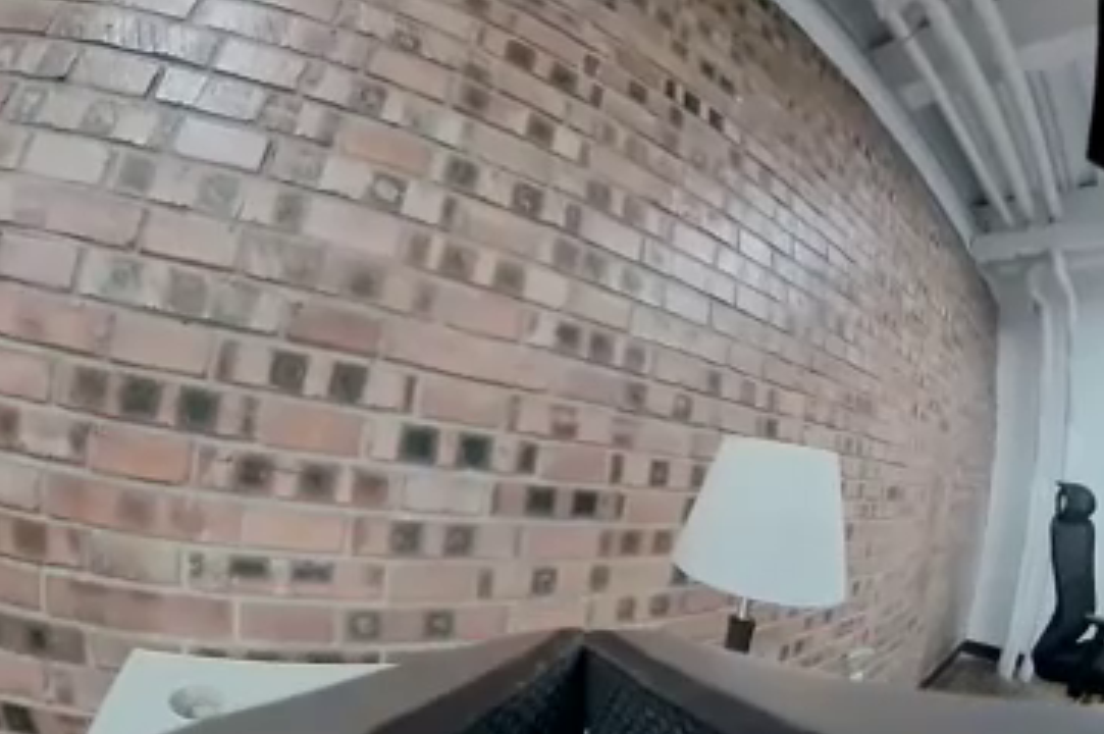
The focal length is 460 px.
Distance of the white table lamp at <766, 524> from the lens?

468 millimeters

